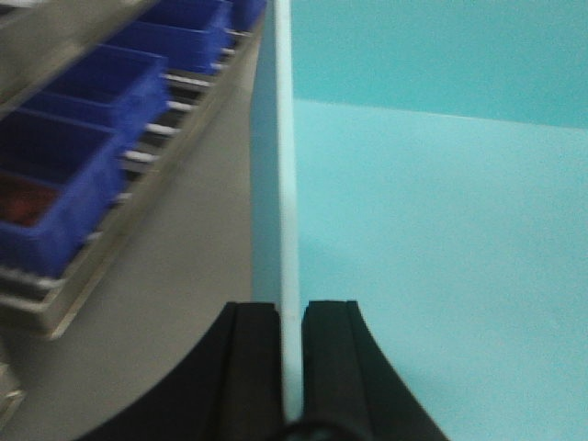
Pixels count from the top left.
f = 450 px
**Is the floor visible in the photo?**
Yes, a grey floor is visible.

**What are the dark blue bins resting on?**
A metal roller conveyor

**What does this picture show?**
A close-up view of dark gripper fingers at a pale turquoise upright edge, with a smooth turquoise surface on the right and a blurry row of dark blue bins on a metal conveyor on the left.

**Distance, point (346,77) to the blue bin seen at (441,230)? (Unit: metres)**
about 0.098 m

